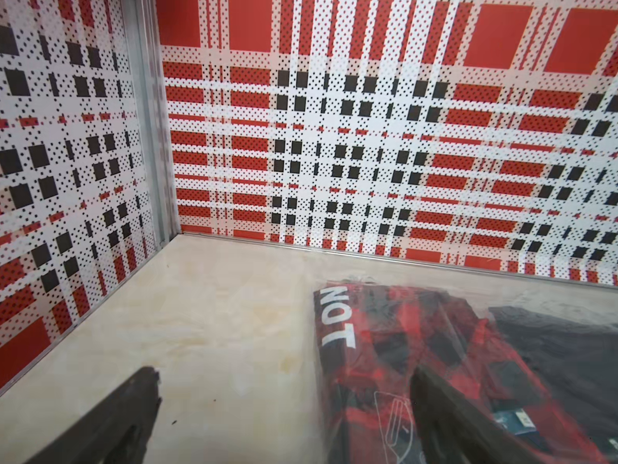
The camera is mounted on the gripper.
how far the fabric seen at x=385, y=330 from gripper fingers
Measure in centimetres. 21.8 cm.
